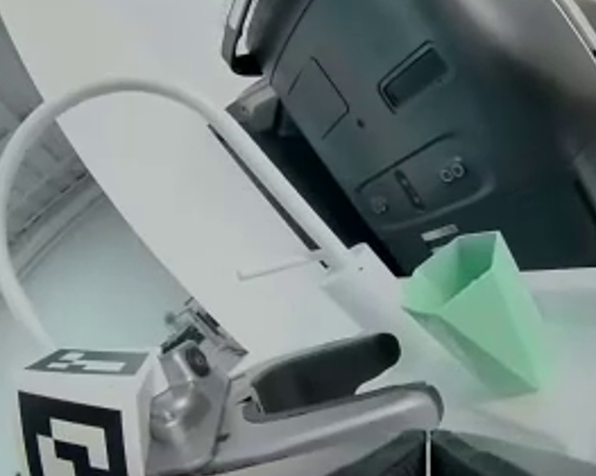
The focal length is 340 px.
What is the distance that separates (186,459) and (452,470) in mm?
107

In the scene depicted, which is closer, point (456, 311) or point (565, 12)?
point (456, 311)

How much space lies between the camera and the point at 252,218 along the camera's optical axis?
0.727 meters

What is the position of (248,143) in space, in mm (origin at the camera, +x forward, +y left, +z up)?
(261, 38, 69)

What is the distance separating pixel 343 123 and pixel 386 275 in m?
0.447

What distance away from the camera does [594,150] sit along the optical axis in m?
0.396

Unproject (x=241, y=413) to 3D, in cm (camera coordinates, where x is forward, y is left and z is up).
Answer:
(16.0, 3.1, -8.3)

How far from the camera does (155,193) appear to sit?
68.3 centimetres

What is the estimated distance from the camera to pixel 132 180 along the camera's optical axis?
0.675m

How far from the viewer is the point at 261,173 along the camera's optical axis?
0.866 ft

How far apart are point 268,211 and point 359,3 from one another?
0.426m

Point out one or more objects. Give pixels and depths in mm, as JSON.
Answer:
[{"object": "cup", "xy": [481, 311], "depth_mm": 144}]

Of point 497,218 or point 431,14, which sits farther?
point 497,218

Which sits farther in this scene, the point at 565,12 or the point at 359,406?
the point at 565,12

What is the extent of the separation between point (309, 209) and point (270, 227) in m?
0.471

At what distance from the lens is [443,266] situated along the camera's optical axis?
0.656 ft

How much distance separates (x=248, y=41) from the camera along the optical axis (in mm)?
737

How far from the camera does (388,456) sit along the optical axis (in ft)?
0.272
